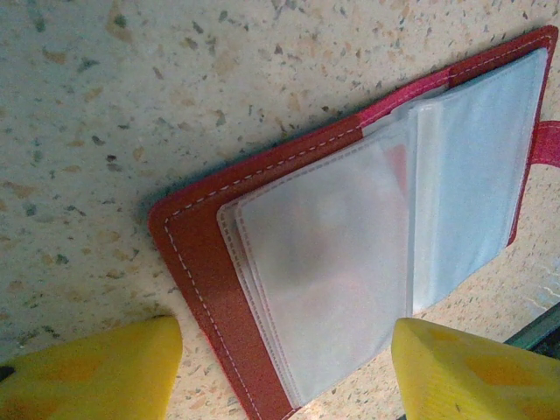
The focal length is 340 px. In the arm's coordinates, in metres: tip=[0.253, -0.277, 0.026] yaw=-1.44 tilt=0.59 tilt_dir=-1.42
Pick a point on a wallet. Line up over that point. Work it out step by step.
Wallet: pixel (329, 236)
Going straight down, the gripper lands at: (270, 318)
Error right in the picture ≈ 0.019 m
Error up in the picture ≈ 0.023 m
Picture right, in the arm's axes = (cos(yaw), sin(yaw)) = (cos(-1.44), sin(-1.44)) = (0.130, -0.991)
Picture up, in the arm's axes = (-sin(yaw), cos(yaw)) = (0.991, 0.130)
Move = error right × picture right + error up × picture up = 0.019 × (0.130, -0.991) + 0.023 × (0.991, 0.130) = (0.025, -0.016) m
Target = tip + move = (0.253, -0.277) + (0.025, -0.016) = (0.278, -0.293) m
Distance to move = √(0.025² + (-0.016)²) = 0.030 m
Lined up before moving (within 0.02 m)? 0.030 ≥ 0.02, so no
